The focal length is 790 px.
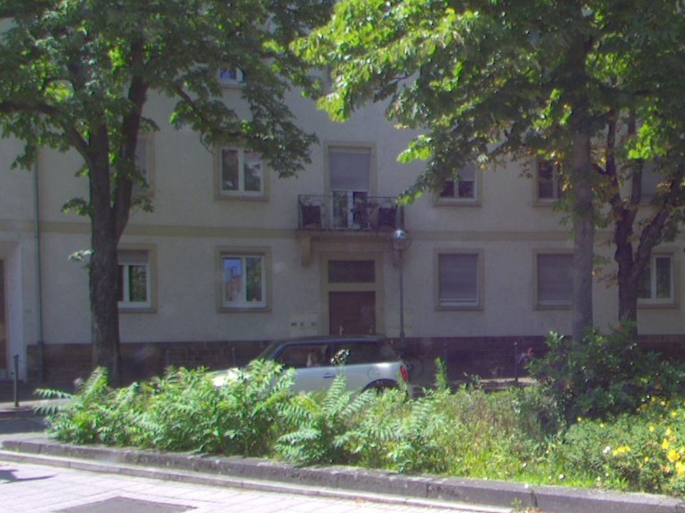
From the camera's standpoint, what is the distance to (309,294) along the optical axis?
23.7m

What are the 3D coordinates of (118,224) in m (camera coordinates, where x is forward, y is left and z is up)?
(19.57, 4.90, 0.62)

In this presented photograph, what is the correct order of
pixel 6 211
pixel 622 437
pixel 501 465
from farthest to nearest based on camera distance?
pixel 6 211 → pixel 501 465 → pixel 622 437

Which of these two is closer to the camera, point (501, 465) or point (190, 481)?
point (501, 465)

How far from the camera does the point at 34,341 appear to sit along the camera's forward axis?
22434mm

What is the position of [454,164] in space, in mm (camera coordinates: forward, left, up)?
(9238, -1301, 1024)

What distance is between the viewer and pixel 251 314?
23.5 metres

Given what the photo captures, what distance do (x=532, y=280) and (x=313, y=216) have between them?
6680 millimetres

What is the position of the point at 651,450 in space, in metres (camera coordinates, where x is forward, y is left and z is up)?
(5.50, -2.27, -1.37)

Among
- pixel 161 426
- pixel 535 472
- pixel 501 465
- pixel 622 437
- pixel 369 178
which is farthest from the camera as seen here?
pixel 369 178

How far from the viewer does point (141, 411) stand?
1035 centimetres

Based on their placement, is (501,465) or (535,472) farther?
(501,465)

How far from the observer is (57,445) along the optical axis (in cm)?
1029

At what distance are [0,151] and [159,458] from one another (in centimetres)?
1589

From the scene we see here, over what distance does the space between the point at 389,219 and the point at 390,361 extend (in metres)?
10.7

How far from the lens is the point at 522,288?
23623 millimetres

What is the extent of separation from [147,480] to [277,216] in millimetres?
15639

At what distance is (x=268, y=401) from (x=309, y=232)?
46.4ft

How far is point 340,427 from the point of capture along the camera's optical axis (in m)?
7.77

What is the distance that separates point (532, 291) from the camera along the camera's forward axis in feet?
77.3

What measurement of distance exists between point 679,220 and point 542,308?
5.92 m

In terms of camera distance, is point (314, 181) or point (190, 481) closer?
point (190, 481)

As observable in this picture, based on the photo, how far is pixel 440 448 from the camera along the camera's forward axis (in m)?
6.87
